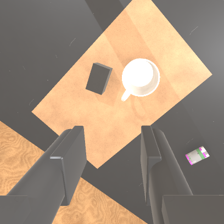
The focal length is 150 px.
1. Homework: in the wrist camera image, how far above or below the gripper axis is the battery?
Down: 9.1 in.
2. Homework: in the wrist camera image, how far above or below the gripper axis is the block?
Up: 0.2 in.
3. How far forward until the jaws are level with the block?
About 11.9 in.
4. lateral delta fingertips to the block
Left: 2.6 in.
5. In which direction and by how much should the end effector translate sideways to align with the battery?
Right: 8.6 in.
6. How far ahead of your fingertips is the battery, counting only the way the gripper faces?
About 12.2 in.
